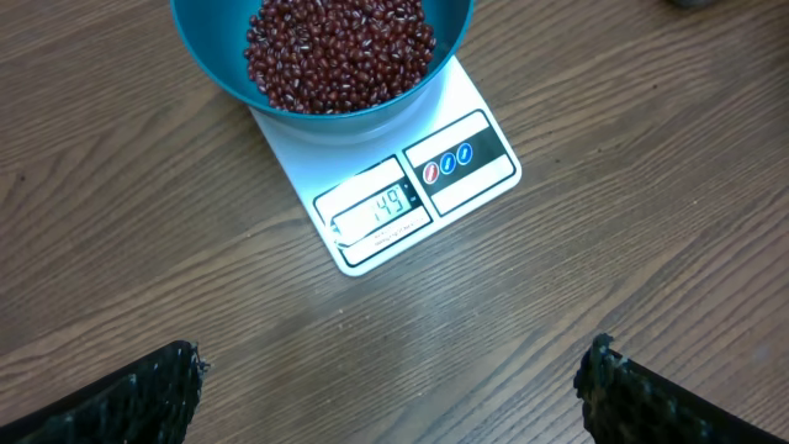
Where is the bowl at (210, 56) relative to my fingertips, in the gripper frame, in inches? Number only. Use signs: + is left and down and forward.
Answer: [4.2, -2.3, 6.9]
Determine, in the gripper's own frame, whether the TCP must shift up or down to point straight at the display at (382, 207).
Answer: down
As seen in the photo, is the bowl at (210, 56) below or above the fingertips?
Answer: Above.
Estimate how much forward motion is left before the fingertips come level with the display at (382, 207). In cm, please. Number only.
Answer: 19.1
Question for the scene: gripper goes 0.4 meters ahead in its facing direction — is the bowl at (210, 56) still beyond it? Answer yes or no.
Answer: No.
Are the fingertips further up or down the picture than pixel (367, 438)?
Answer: Up.
